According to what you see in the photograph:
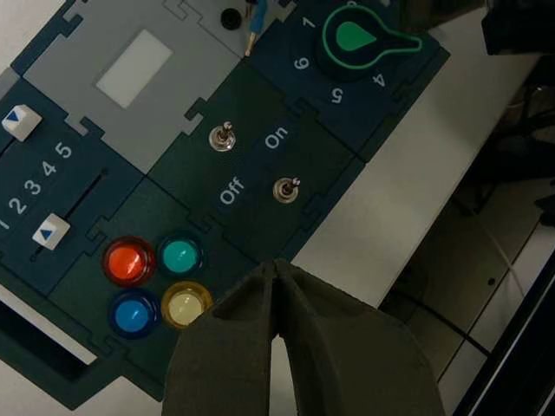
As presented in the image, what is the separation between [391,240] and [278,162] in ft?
0.521

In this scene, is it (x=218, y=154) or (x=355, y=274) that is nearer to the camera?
(x=218, y=154)

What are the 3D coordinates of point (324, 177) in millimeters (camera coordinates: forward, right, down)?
(259, 32, -21)

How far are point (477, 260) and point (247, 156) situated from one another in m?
0.390

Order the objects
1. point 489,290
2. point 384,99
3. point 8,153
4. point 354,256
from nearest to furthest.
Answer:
1. point 8,153
2. point 384,99
3. point 354,256
4. point 489,290

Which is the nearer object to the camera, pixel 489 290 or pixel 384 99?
pixel 384 99

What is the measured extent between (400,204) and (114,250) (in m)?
0.253

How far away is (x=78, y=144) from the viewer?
0.764 feet

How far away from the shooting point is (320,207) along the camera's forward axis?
0.850 feet

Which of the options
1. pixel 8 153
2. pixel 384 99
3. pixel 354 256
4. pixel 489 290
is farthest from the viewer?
pixel 489 290

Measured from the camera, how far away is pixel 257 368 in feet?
0.229

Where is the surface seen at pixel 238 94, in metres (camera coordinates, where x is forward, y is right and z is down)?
(0.250, -0.027, -0.076)

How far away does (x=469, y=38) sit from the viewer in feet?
1.216

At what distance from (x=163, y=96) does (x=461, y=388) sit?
0.444 meters

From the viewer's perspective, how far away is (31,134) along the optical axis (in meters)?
0.228

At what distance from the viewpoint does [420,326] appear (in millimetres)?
490

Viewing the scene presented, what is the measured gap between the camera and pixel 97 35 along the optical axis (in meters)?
0.236

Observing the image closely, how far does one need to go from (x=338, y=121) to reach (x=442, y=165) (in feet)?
0.512

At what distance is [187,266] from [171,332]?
47mm

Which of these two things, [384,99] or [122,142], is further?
[384,99]

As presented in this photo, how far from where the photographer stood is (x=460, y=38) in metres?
0.368

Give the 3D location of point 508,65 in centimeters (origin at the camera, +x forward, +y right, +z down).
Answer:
(37.9, 22.4, -13.9)

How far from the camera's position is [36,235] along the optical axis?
21.6 cm
